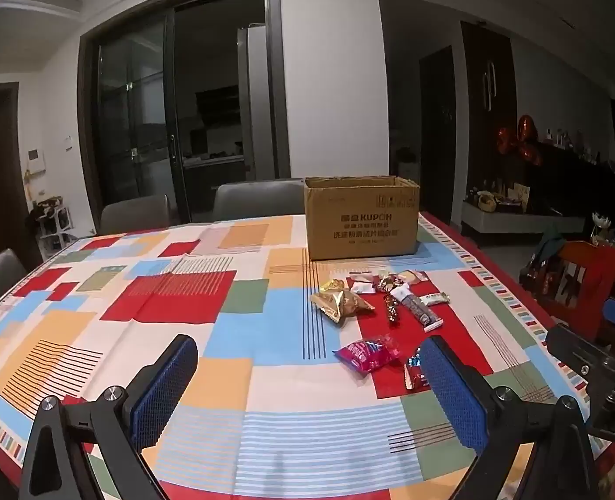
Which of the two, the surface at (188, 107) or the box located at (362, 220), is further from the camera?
the surface at (188, 107)
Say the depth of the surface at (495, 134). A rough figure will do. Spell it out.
two thousand forty-four millimetres
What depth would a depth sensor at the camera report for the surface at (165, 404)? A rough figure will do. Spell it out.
seventy-two millimetres
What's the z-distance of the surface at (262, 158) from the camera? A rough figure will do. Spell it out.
one thousand six hundred eighty-four millimetres
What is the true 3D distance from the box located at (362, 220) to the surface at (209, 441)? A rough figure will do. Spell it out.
four hundred fifty-two millimetres
